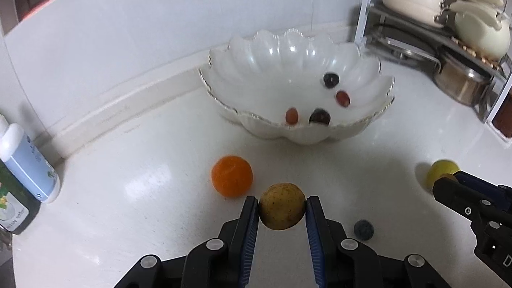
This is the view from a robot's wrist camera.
Looking at the picture, what's the actual width of the orange at (232, 177) (m)?
Around 0.043 m across.
Does the dark berry at (363, 229) or the white scalloped bowl at (266, 73) sit farther from the camera?
The more distant is the white scalloped bowl.
how far the yellow-green fruit at (283, 200) from the dark berry at (363, 229)
Measure in m.
Around 0.132 m, point to point.
